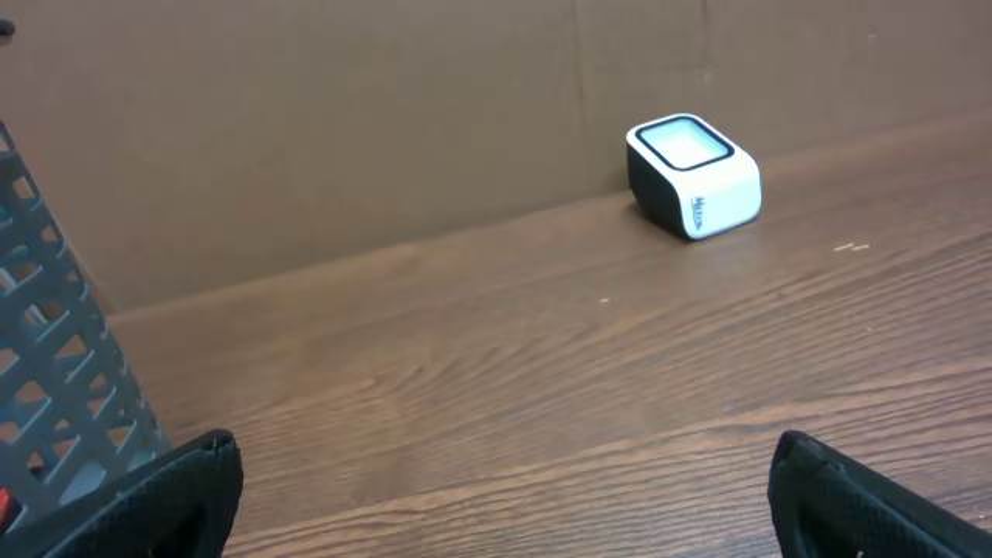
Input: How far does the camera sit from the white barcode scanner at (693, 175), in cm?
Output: Its depth is about 46.1cm.
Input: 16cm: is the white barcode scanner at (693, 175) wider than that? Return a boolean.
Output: False
